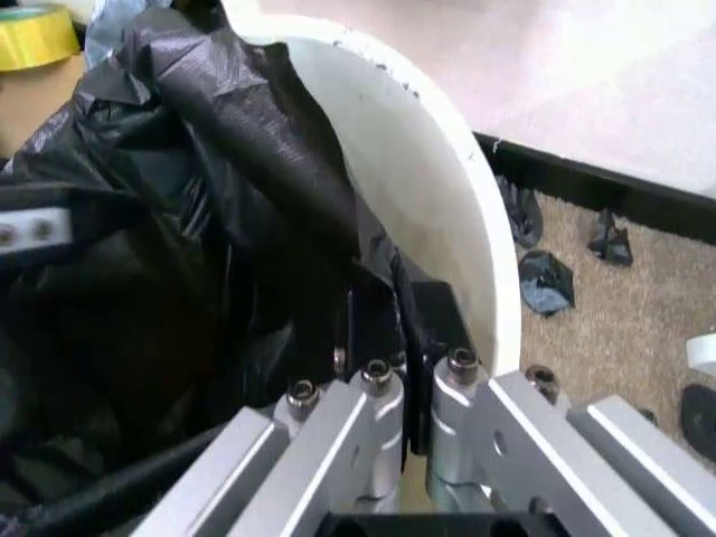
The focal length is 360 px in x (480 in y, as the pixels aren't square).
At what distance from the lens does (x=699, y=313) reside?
421 mm

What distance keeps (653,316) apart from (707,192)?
0.376 ft

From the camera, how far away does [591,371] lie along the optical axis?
1.322 feet

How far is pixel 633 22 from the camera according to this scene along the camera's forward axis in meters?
0.315

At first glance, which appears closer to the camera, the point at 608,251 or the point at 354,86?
the point at 354,86

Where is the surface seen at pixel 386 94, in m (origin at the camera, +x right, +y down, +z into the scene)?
(0.019, -0.078, 0.212)

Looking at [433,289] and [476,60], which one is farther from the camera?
[476,60]

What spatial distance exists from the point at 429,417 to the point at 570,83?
1.250 ft

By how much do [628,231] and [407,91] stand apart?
415 millimetres

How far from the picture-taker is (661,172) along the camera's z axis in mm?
400

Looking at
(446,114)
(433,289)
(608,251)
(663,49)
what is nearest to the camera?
(433,289)

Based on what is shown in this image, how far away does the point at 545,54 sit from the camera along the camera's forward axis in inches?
14.13

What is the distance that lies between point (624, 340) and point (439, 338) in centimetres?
43.1

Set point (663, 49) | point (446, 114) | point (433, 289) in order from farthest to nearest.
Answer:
point (663, 49)
point (446, 114)
point (433, 289)

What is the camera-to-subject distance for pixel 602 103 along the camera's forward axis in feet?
1.220

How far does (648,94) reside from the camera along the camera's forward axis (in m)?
0.349

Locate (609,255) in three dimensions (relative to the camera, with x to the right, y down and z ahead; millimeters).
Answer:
(320, -15, 449)

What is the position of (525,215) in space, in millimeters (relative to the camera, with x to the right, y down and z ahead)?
(224, -54, 471)

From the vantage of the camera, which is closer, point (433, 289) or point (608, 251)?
point (433, 289)

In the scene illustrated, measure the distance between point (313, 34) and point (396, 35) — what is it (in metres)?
0.215

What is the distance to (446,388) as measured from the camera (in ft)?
0.289

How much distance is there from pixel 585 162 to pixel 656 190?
0.082 meters

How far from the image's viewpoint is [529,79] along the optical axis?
0.385 meters
